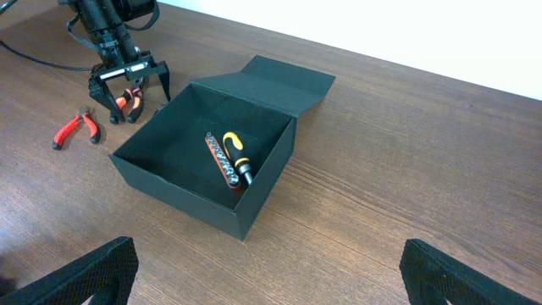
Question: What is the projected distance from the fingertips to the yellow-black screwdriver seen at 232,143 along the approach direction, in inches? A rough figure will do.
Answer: about 13 in

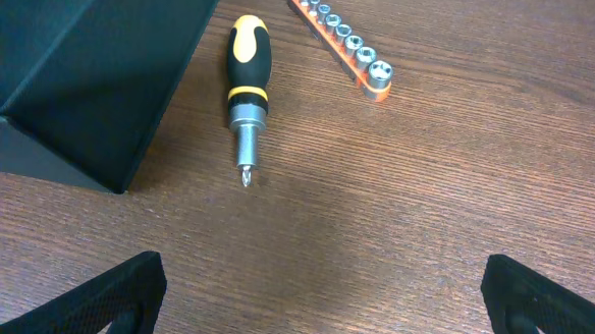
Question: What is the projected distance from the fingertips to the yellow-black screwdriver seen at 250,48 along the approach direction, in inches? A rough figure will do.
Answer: about 6 in

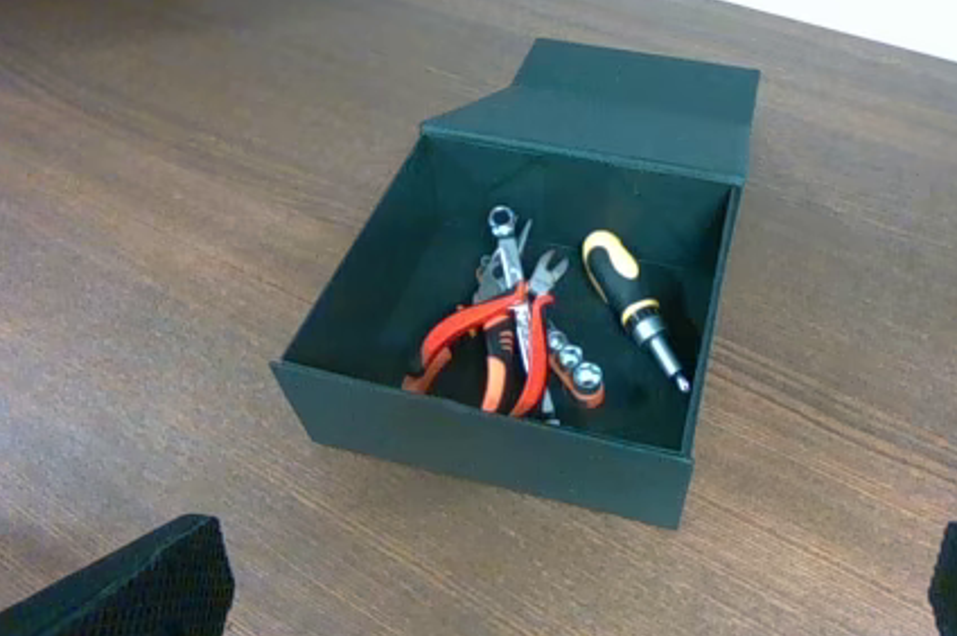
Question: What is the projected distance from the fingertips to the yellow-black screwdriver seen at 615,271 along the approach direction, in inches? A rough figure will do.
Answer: about 13 in

